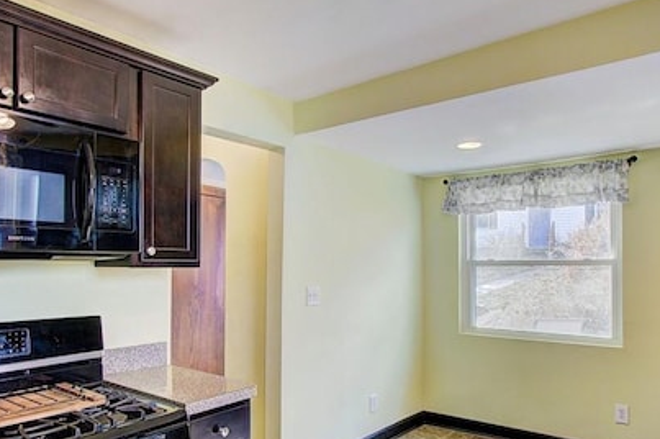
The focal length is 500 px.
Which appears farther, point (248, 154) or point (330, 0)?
point (248, 154)

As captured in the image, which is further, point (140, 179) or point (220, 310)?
point (220, 310)

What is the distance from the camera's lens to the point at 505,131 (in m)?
2.90

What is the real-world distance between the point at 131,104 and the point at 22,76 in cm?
39

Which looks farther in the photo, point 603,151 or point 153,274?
point 603,151

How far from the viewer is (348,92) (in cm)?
282

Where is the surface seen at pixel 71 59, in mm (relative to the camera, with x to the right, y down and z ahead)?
(-909, -557, 1816)

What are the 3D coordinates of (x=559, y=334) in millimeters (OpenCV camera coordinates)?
(1660, 841, 3596)

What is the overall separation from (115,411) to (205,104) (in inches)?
60.1

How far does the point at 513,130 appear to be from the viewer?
287cm

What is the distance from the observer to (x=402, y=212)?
13.4 feet

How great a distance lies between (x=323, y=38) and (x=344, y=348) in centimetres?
203

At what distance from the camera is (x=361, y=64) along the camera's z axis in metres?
2.51

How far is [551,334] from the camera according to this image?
143 inches

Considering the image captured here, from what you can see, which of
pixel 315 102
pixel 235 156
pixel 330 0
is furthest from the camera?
pixel 235 156

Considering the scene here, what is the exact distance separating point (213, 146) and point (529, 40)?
84.9 inches

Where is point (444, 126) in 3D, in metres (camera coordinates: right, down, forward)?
(0.63, -0.50, 2.81)

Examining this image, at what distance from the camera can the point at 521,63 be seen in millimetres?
2192

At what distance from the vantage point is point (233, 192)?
3538 millimetres

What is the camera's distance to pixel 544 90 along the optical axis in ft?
7.41

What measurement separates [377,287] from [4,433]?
2.67 metres

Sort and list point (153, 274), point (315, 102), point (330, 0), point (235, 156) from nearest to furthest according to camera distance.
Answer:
point (330, 0), point (153, 274), point (315, 102), point (235, 156)

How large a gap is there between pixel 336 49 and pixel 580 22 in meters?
1.01
